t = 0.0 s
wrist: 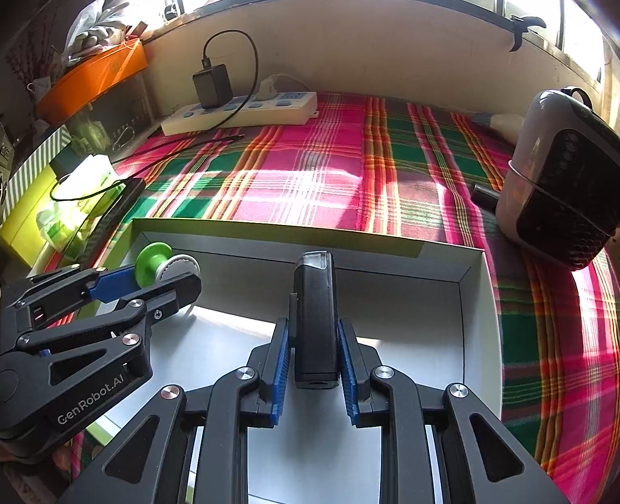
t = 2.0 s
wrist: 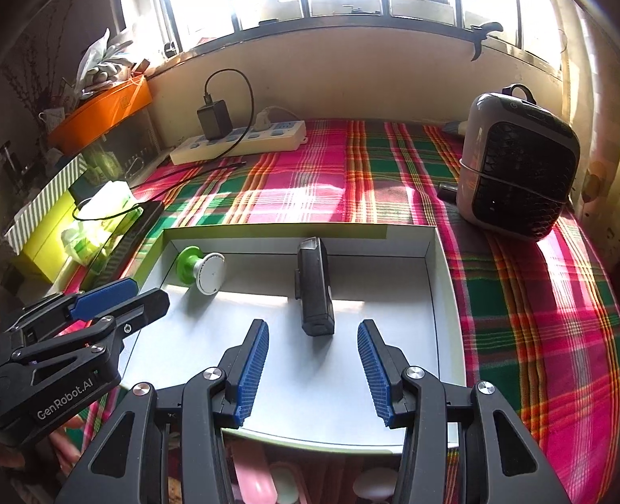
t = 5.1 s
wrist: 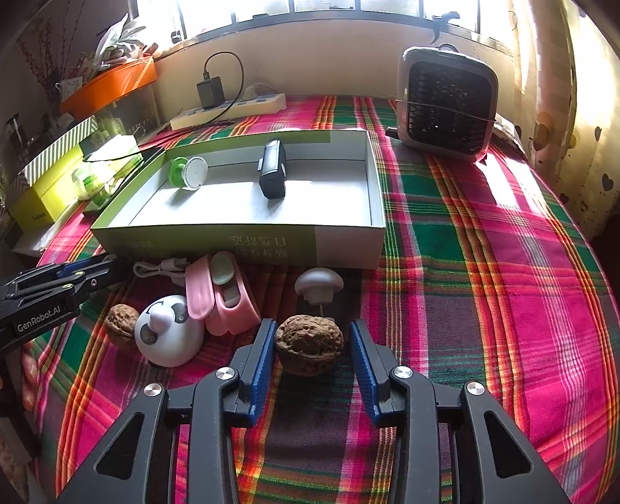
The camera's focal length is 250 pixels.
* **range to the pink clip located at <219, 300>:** 12 centimeters
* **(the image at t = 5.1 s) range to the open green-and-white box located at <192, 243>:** 15 centimeters
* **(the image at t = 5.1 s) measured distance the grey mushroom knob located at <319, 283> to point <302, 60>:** 53 centimeters
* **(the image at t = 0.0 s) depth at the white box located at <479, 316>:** 11 centimeters
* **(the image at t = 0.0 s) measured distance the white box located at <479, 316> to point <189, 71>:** 55 centimeters
